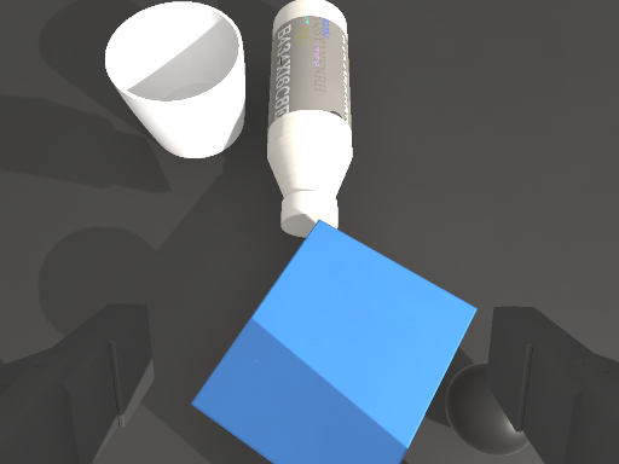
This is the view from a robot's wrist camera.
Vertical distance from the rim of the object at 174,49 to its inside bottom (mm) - 57 millimeters
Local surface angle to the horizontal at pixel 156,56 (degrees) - 83°
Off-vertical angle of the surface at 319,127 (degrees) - 77°
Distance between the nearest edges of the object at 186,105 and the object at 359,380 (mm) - 86 millimeters
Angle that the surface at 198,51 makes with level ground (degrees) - 83°
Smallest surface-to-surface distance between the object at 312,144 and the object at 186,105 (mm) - 15 millimeters
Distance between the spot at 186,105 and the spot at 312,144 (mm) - 67 millimeters
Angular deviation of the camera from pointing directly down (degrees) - 24°
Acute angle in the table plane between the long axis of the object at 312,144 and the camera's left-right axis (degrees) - 90°
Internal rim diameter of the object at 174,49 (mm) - 69 millimeters
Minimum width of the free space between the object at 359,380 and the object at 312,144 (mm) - 7 millimeters
